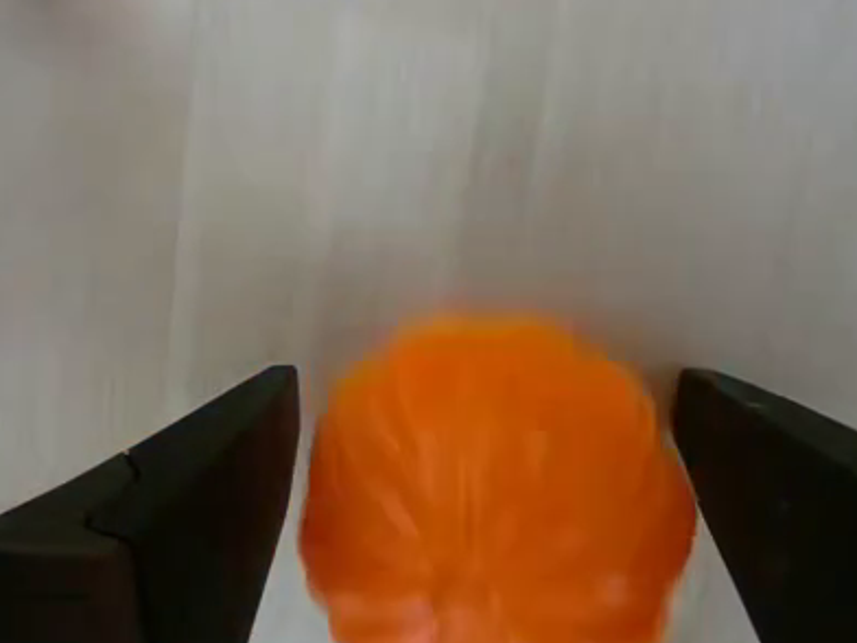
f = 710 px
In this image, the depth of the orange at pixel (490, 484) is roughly 3.4 in.
